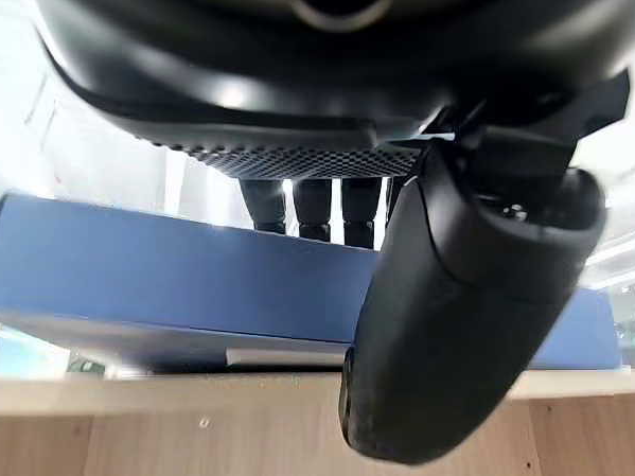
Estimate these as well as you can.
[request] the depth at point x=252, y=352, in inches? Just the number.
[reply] 4.9
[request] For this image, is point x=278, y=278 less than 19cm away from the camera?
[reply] yep
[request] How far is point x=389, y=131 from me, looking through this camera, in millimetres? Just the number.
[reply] 61
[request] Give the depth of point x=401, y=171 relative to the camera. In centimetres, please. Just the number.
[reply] 9.0
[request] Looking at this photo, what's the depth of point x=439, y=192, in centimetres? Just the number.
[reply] 5.5
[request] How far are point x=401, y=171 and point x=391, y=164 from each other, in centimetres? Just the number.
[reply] 0.6
